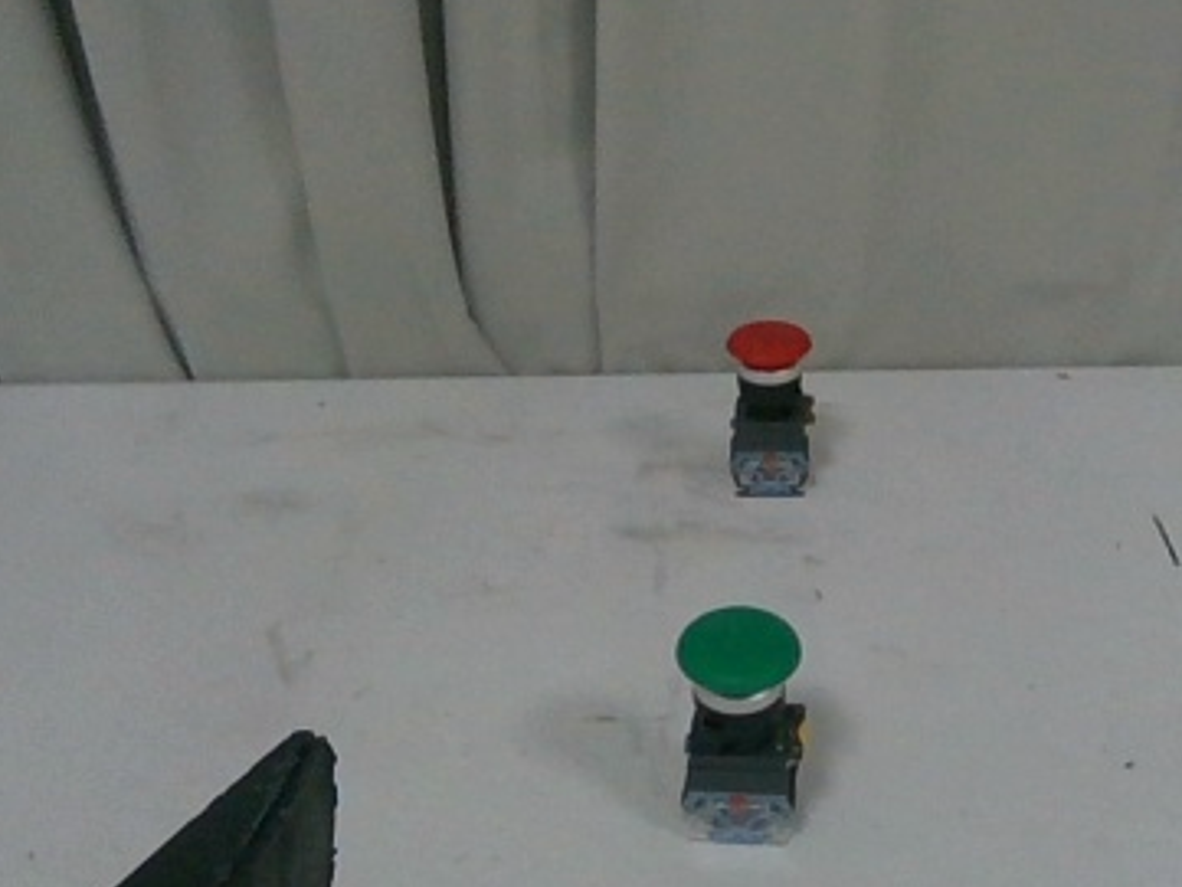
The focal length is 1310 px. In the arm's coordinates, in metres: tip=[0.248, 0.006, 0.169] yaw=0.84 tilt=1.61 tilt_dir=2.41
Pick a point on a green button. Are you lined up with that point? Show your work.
Green button: pixel (741, 728)
Going straight down, the gripper lands: below the picture
Error right in the picture ≈ -0.005 m
Error up in the picture ≈ 0.247 m
Picture right, in the arm's axes = (cos(yaw), sin(yaw)) = (cos(0.84), sin(0.84)) = (0.667, 0.745)
Picture up, in the arm's axes = (-sin(yaw), cos(yaw)) = (-0.745, 0.667)
Move = error right · picture right + error up · picture up = -0.005 · (0.667, 0.745) + 0.247 · (-0.745, 0.667) = (-0.187, 0.161) m
Goal = tip + move = (0.248, 0.006) + (-0.187, 0.161) = (0.061, 0.167) m
Distance to move = √((-0.187)² + 0.161²) = 0.247 m
Lined up (within 0.02 m)? 0.247 ≥ 0.02, so no
